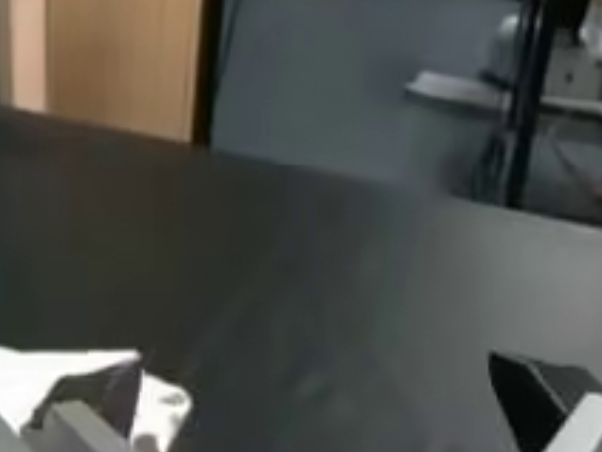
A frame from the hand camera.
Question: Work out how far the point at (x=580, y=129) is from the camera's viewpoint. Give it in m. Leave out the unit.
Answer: 3.440

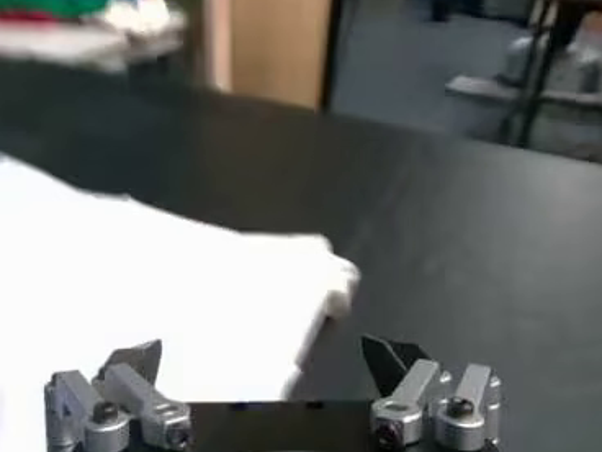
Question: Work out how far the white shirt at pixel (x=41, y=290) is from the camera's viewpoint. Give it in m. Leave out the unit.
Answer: 0.325

